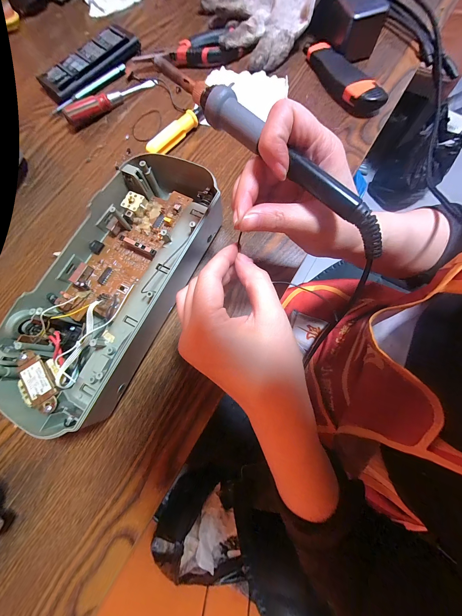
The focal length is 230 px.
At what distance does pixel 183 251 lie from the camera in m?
0.233

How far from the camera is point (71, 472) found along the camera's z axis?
8.67 inches

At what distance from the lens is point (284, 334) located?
13.9 cm

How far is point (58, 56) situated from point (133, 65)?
182 mm

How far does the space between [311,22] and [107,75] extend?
30.6 cm

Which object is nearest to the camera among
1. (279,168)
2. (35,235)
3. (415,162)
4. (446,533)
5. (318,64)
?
(279,168)

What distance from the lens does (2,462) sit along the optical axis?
22.5cm

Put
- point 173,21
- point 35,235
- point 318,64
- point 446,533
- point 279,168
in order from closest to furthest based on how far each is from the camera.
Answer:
point 279,168 → point 446,533 → point 35,235 → point 318,64 → point 173,21

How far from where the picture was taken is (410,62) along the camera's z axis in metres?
0.335

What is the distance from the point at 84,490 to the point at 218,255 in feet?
0.820

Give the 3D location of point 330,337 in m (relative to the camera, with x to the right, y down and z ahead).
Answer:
(0.169, 0.050, 0.391)

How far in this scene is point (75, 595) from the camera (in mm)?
195

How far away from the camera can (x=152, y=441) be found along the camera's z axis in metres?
0.226

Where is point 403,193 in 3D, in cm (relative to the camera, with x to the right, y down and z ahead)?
(75.7, -50.0, 101.4)

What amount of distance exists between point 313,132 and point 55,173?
348mm

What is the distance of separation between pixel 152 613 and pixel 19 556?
2.433 feet

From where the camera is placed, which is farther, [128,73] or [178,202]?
[128,73]

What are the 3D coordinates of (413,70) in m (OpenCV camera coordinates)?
(0.259, -0.338, 0.329)

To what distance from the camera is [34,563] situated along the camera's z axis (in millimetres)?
200

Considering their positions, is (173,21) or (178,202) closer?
(178,202)

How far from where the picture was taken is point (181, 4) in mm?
381

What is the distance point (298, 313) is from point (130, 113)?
0.406 meters

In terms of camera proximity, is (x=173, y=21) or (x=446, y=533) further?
(x=173, y=21)
